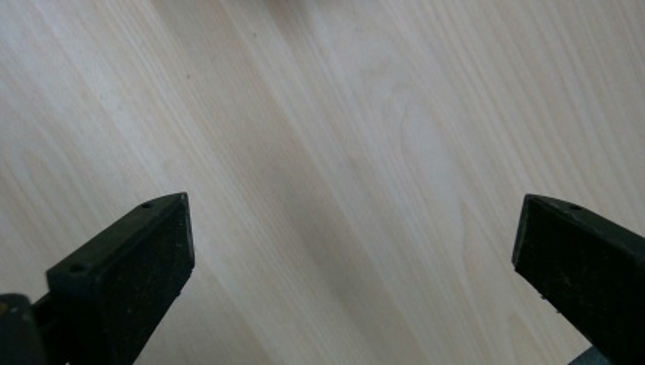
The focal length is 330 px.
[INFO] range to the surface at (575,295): 7 cm
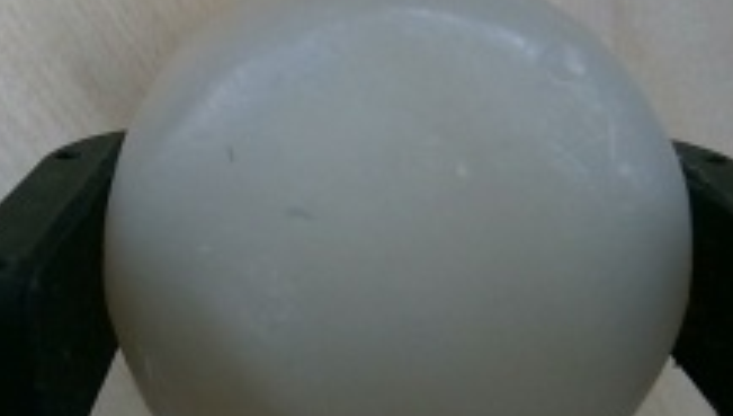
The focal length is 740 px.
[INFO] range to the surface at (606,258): 8 cm
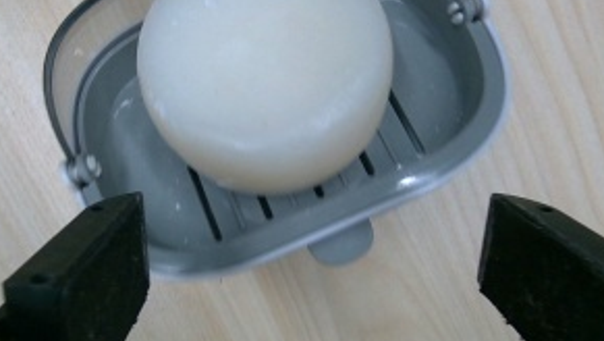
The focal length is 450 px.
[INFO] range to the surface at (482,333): 20 cm
